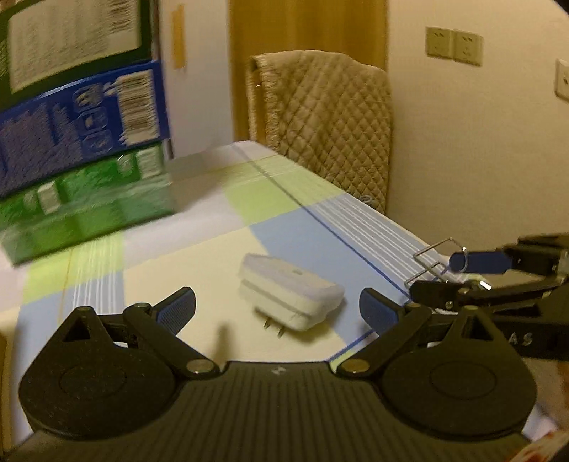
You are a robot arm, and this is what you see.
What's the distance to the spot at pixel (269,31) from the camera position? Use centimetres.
44.6 cm

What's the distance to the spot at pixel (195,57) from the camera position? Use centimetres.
59.9 cm

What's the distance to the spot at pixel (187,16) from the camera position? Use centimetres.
56.1 cm

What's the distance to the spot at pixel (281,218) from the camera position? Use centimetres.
31.0 cm

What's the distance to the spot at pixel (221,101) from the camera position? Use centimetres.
54.7 cm

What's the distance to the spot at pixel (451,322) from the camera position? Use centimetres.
7.6 cm

